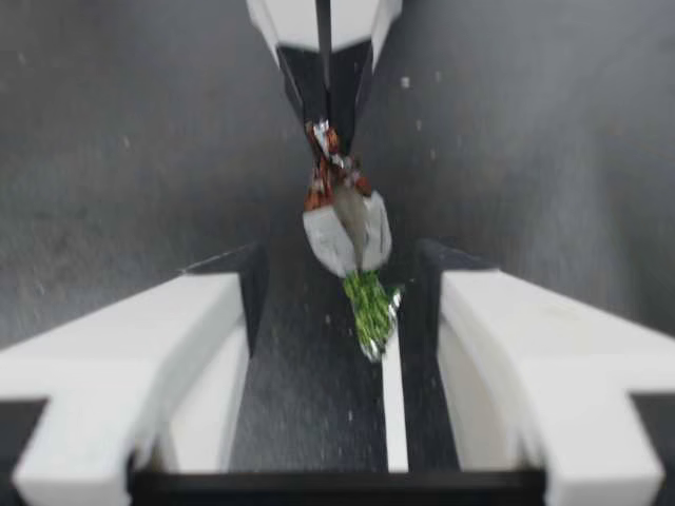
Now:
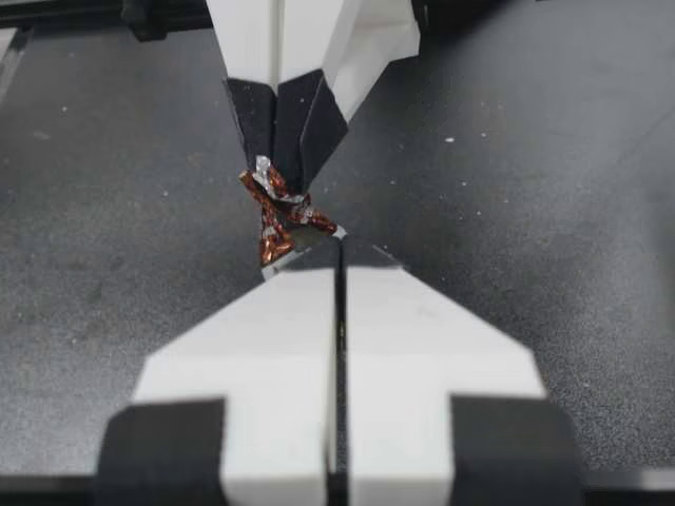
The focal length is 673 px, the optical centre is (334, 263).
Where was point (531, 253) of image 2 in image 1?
[483, 191]
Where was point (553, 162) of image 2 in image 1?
[505, 103]
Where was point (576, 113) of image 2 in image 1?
[528, 54]
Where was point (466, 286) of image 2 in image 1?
[422, 224]
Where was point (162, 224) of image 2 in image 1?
[125, 172]
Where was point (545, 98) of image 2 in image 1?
[499, 40]
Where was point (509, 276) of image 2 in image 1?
[463, 214]
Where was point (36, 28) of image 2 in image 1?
out of view
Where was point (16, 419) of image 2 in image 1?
out of view
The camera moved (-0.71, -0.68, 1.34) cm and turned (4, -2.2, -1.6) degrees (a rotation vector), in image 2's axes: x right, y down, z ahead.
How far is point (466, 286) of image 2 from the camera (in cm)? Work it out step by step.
In image 1: (422, 224)
Lens distortion: small
With the camera's turn undone = (422, 224) rotated by (-4, 2.2, 1.6) degrees = (449, 274)
Shift in x = 449 - 466 = -17 px
Pixels from centre = 449 - 334 = 115 px
Depth = (focal length * move right - pixels from centre * move ahead) / shift = (673 * (-0.71) - 115 * 1.34) / (-17) = (-477.83 - 154.1) / (-17) = -631.93 / (-17) = 37.2 cm
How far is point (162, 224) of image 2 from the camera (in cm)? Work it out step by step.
In image 1: (125, 172)
Lens distortion: small
With the camera's turn undone = (125, 172) rotated by (-4, 2.2, 1.6) degrees = (156, 215)
Shift in y = 215 - 224 = -9 px, too small to triangulate
Depth by eye ≈ 41.5 cm
